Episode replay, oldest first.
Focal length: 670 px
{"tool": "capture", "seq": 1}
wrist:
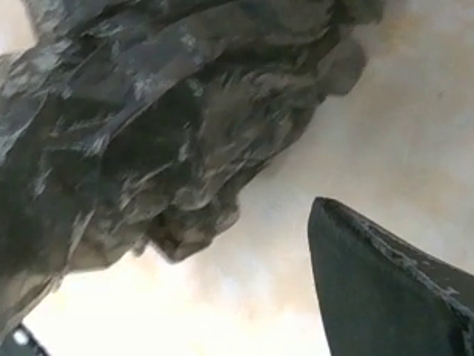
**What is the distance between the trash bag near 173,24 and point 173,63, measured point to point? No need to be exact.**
1 cm

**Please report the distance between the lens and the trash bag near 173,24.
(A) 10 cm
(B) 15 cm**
(B)

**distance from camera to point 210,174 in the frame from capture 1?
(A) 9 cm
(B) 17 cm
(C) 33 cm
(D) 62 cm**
(B)

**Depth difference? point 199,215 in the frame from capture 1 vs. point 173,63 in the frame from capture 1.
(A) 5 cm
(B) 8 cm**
(A)

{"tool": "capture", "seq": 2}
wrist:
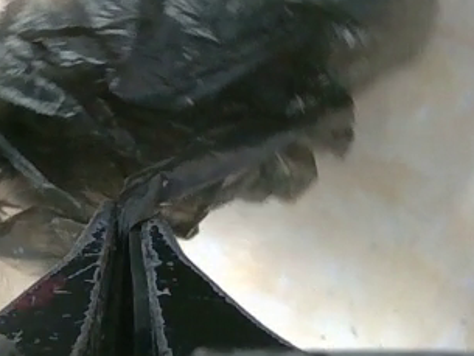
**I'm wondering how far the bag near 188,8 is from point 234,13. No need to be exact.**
1 cm

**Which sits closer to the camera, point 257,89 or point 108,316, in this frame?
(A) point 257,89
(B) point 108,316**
(B)

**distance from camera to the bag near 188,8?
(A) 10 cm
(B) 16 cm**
(B)

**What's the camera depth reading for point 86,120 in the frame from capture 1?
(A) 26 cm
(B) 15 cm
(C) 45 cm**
(B)

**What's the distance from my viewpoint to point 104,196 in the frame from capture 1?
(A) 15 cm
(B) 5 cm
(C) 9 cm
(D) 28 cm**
(A)

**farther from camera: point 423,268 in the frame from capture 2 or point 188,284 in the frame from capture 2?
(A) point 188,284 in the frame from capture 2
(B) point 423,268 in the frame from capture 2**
(B)

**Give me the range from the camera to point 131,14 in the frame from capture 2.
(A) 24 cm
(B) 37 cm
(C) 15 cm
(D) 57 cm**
(C)

